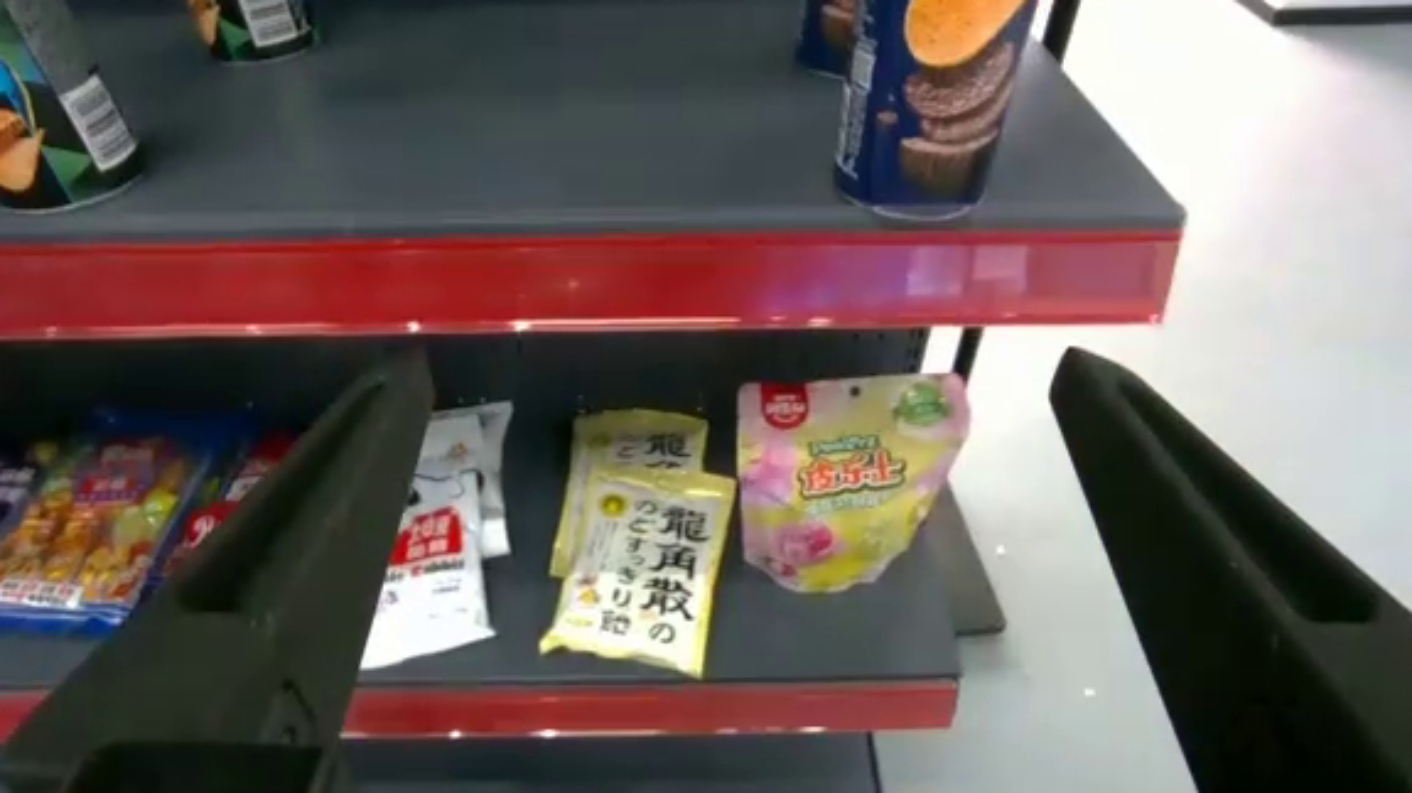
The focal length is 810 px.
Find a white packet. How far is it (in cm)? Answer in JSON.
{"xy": [435, 565], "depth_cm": 67.7}
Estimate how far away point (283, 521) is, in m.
0.090
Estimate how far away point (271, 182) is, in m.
0.365
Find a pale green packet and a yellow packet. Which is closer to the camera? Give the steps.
Pale green packet: at (848, 477), depth ≈ 61.4 cm
Yellow packet: at (639, 553), depth ≈ 69.3 cm
Depths: 61.4 < 69.3
Closer: pale green packet
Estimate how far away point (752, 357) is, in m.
0.791
